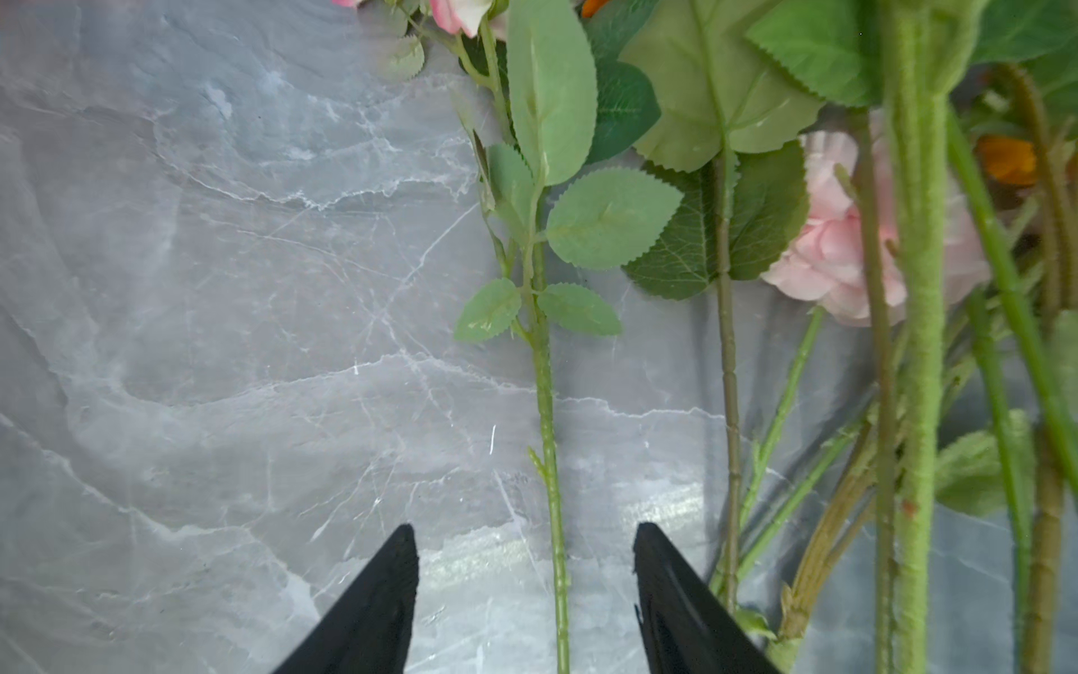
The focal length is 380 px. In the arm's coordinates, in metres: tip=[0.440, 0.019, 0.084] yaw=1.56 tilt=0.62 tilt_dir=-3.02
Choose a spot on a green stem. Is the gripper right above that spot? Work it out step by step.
Green stem: pixel (784, 408)
Going straight down, the gripper lands at: (538, 477)
Error right in the image ≈ 0.101 m
Error up in the image ≈ 0.027 m
Image right, in the arm's axes = (cos(yaw), sin(yaw)) = (cos(1.56), sin(1.56)) = (0.011, 1.000)
Image up, in the arm's axes = (-sin(yaw), cos(yaw)) = (-1.000, 0.011)
Move = error right × image right + error up × image up = 0.101 × (0.011, 1.000) + 0.027 × (-1.000, 0.011) = (-0.026, 0.101) m
Target = tip + move = (0.440, 0.019) + (-0.026, 0.101) = (0.414, 0.120) m
Distance to move = √((-0.026)² + 0.101²) = 0.104 m
Lined up (within 0.02 m)? 0.104 ≥ 0.02, so no
